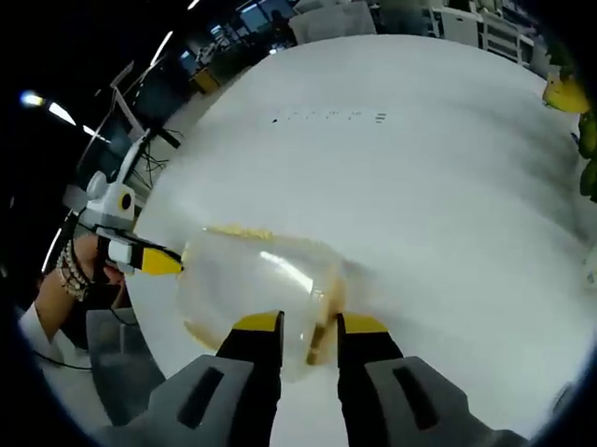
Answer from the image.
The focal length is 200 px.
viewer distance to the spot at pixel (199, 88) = 368 cm.
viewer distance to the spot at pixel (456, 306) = 13 cm.
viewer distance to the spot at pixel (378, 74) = 31 cm.
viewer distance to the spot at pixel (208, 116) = 59 cm.
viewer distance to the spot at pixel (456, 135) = 19 cm.
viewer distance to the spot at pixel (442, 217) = 17 cm.
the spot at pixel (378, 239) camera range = 19 cm.
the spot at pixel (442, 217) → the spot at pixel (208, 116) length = 77 cm.
